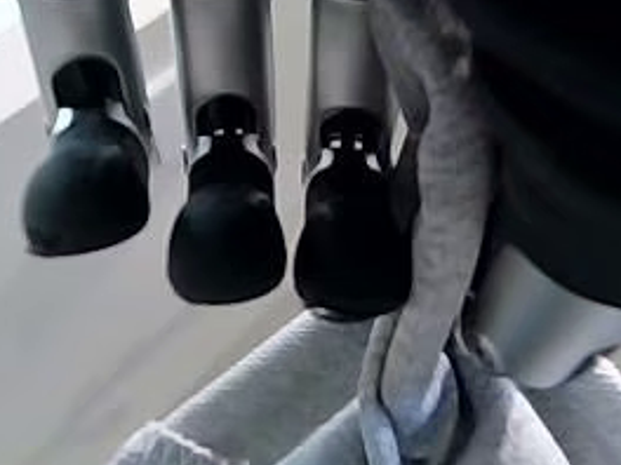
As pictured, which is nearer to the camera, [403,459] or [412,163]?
[412,163]

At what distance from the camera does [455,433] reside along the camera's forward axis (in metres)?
0.14

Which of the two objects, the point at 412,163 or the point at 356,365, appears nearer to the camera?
the point at 412,163

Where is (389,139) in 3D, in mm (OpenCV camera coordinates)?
(14, -17, 131)

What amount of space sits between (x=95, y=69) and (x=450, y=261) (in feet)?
0.22

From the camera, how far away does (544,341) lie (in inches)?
4.18

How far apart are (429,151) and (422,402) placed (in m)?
0.05

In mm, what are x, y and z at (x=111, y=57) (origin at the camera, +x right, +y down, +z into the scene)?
(-33, -29, 122)

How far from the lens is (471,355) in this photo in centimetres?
13.6

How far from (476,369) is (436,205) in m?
0.06

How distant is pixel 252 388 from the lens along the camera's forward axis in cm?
16.1

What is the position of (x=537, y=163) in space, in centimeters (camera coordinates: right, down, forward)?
(2.4, -0.7, 7.9)

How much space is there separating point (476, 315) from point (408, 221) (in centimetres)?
1.8

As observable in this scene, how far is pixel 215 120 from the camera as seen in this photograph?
13.8 cm

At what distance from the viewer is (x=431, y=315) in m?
0.11

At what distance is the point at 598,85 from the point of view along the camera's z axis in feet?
0.21

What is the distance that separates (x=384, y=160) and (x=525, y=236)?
0.137 ft

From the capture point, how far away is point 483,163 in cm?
9.2

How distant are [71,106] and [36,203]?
0.02 m

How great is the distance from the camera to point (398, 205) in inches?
4.51
